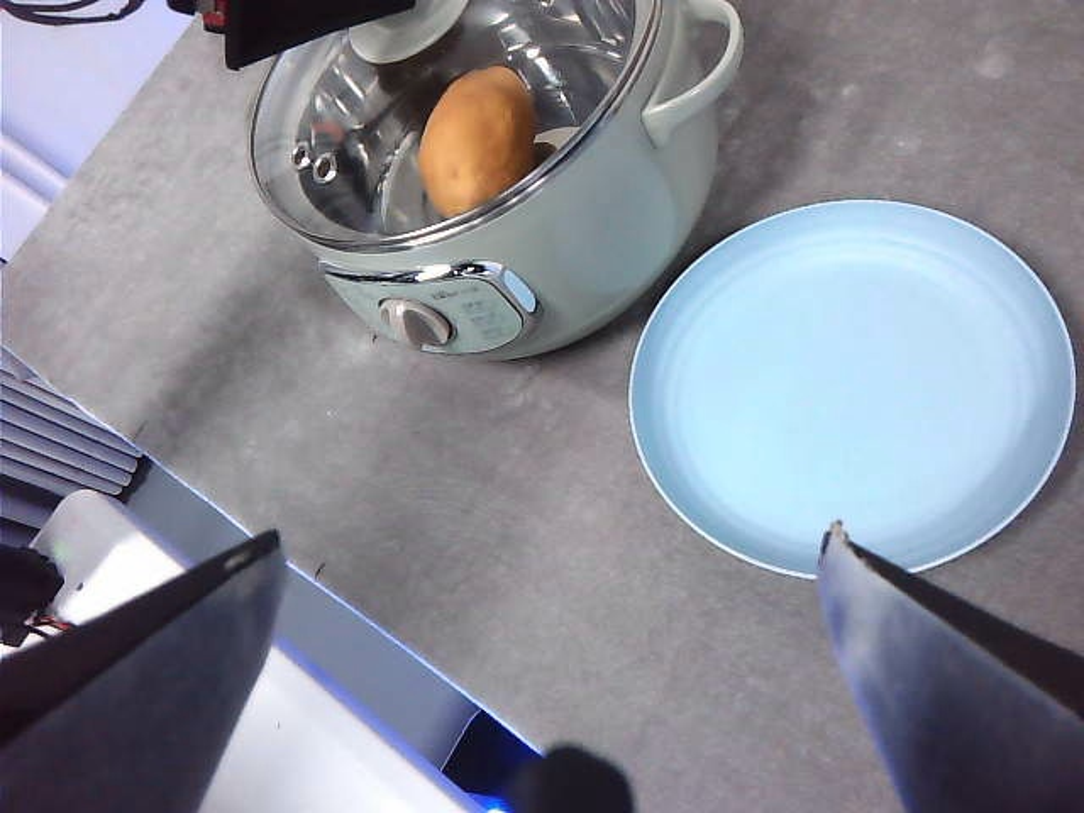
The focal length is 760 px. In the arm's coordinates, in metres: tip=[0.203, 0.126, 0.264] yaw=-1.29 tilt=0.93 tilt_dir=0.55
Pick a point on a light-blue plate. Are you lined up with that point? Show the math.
Light-blue plate: at (859, 363)
Where the gripper would land if it went straight down: (744, 726)
Gap right in the image ≈ 0.079 m
Gap up in the image ≈ 0.165 m
Image right, in the arm's axes = (cos(yaw), sin(yaw)) = (cos(-1.29), sin(-1.29)) = (0.277, -0.961)
Image up, in the arm's axes = (-sin(yaw), cos(yaw)) = (0.961, 0.277)
Move = gap right × image right + gap up × image up = 0.079 × (0.277, -0.961) + 0.165 × (0.961, 0.277) = (0.180, -0.030) m
Goal = tip + move = (0.203, 0.126) + (0.180, -0.030) = (0.383, 0.096) m
Length of the move = √(0.180² + (-0.030)²) = 0.182 m
Lined up (within 0.02 m)? 0.182 ≥ 0.02, so no
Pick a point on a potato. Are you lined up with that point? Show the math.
Potato: at (476, 151)
Where the gripper would land if it went straight down: (744, 726)
Gap right in the image ≈ -0.096 m
Gap up in the image ≈ 0.281 m
Image right, in the arm's axes = (cos(yaw), sin(yaw)) = (cos(-1.29), sin(-1.29)) = (0.277, -0.961)
Image up, in the arm's axes = (-sin(yaw), cos(yaw)) = (0.961, 0.277)
Move = gap right × image right + gap up × image up = -0.096 × (0.277, -0.961) + 0.281 × (0.961, 0.277) = (0.243, 0.170) m
Goal = tip + move = (0.203, 0.126) + (0.243, 0.170) = (0.446, 0.296) m
Length of the move = √(0.243² + 0.170²) = 0.297 m
Lined up (within 0.02 m)? 0.297 ≥ 0.02, so no
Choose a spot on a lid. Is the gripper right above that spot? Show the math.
Lid: at (341, 119)
Where the gripper would land if it went straight down: (744, 726)
Gap right in the image ≈ -0.182 m
Gap up in the image ≈ 0.327 m
Image right, in the arm's axes = (cos(yaw), sin(yaw)) = (cos(-1.29), sin(-1.29)) = (0.277, -0.961)
Image up, in the arm's axes = (-sin(yaw), cos(yaw)) = (0.961, 0.277)
Move = gap right × image right + gap up × image up = -0.182 × (0.277, -0.961) + 0.327 × (0.961, 0.277) = (0.264, 0.265) m
Goal = tip + move = (0.203, 0.126) + (0.264, 0.265) = (0.467, 0.391) m
Length of the move = √(0.264² + 0.265²) = 0.374 m
Lined up (within 0.02 m)? 0.374 ≥ 0.02, so no
